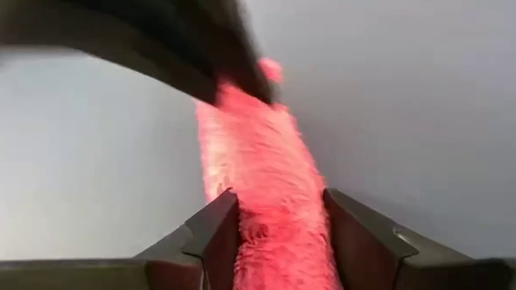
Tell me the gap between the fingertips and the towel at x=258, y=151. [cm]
2.4 cm.

